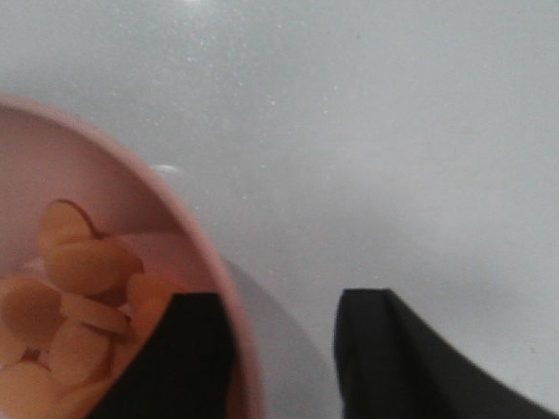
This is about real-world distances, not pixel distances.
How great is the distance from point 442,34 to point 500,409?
12.4cm

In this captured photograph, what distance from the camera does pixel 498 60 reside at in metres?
0.151

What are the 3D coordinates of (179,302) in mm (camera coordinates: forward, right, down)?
(106, -23, 21)

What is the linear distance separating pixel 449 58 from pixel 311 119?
0.048 metres

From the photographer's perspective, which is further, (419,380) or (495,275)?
(495,275)

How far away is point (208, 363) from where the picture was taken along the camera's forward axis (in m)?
0.090

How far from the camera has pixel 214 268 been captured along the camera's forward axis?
15.0 centimetres

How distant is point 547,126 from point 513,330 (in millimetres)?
64

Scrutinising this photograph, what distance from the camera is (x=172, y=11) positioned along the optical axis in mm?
162

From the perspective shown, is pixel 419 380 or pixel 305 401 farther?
pixel 305 401

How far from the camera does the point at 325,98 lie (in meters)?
0.155

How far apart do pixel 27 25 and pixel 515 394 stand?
0.603 ft

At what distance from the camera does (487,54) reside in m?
0.151

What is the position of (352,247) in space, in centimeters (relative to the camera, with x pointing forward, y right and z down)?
(15.0, 2.3, 1.2)

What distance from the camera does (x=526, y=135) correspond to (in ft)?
0.486

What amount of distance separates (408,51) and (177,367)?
0.398ft

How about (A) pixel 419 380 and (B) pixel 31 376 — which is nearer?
(A) pixel 419 380

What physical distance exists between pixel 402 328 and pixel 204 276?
3.09 inches

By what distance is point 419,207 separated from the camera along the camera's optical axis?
0.149 meters

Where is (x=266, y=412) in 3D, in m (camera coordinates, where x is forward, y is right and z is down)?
(0.149, -0.004, 0.064)

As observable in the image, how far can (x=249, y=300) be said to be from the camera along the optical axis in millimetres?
152
